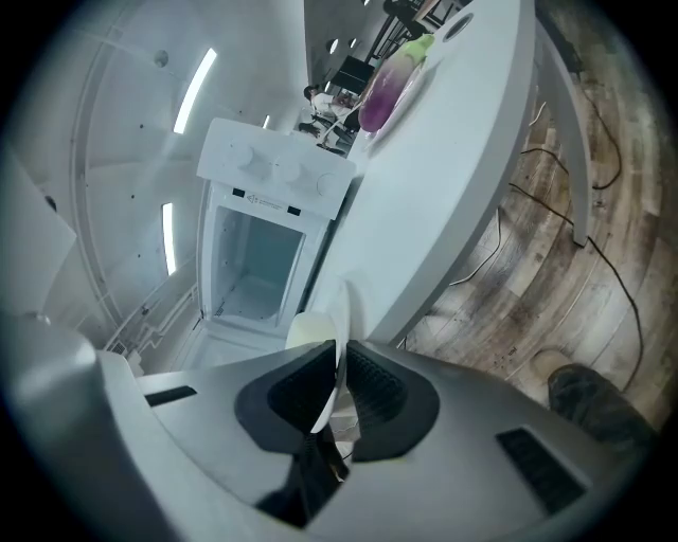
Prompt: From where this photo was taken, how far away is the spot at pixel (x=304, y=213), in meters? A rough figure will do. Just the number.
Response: 0.27

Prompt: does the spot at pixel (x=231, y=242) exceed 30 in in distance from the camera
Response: no

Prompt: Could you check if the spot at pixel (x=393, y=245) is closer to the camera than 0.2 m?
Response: yes

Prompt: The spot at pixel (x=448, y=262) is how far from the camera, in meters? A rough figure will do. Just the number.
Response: 0.08

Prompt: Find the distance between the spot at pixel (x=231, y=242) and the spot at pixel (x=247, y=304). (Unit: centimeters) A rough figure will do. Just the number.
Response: 19

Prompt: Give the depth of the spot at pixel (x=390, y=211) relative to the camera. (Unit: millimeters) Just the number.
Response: 137

